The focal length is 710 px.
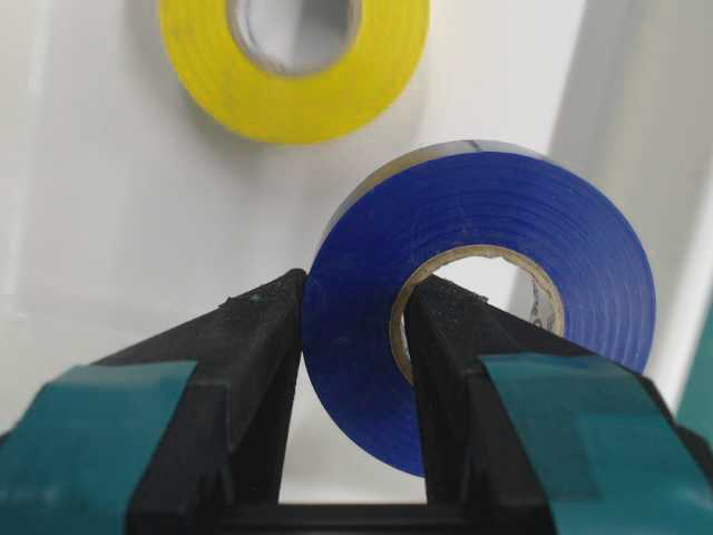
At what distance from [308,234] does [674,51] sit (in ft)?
0.39

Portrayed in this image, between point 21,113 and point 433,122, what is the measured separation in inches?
4.93

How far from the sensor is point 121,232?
22.4 centimetres

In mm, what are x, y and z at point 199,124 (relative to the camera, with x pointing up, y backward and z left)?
(42, -219, 45)

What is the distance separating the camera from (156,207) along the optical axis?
0.22 m

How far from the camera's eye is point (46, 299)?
228 millimetres

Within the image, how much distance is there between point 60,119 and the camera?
0.22 metres

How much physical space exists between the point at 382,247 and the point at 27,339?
15.0cm

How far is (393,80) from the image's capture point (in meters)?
0.20

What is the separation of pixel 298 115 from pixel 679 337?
118 mm

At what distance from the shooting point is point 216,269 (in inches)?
8.94

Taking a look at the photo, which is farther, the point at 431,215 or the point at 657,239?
the point at 657,239

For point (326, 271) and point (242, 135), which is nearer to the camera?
point (326, 271)

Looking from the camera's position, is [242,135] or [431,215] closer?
[431,215]

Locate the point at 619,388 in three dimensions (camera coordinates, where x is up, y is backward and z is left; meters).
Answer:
(-0.014, -0.079, -0.030)

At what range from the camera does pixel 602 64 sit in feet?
0.70

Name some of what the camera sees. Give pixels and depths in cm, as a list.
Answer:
- blue tape (501,213): 12.6 cm
- outer wall (357,292): 13.2 cm

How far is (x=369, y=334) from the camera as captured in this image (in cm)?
13.5
